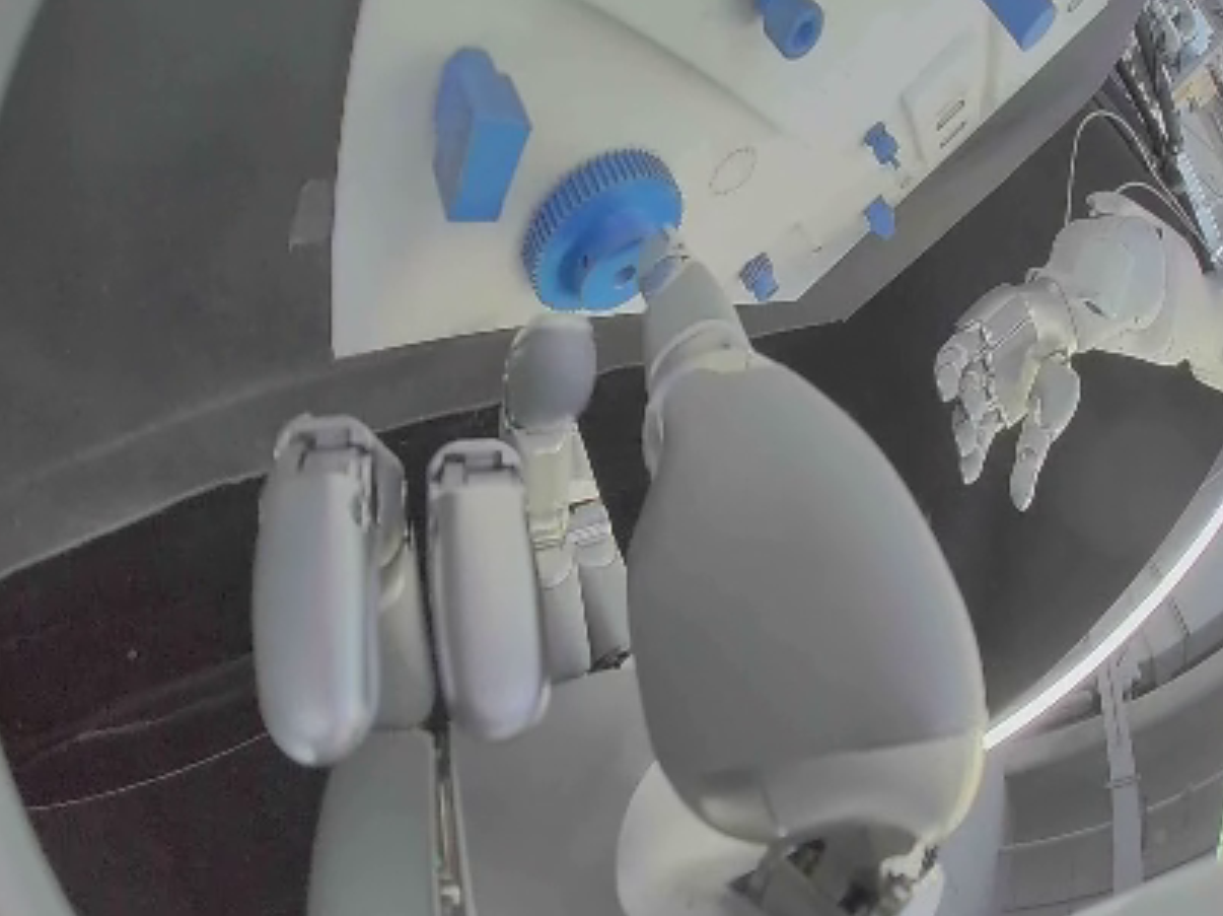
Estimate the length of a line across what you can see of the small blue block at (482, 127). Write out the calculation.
True size ~ 3.1 cm
Opposite edges: (482, 50), (482, 220)
Size in the image = 220 - 50 = 170 px
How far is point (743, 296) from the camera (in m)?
0.311
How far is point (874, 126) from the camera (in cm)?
18.7
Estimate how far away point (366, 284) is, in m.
0.105
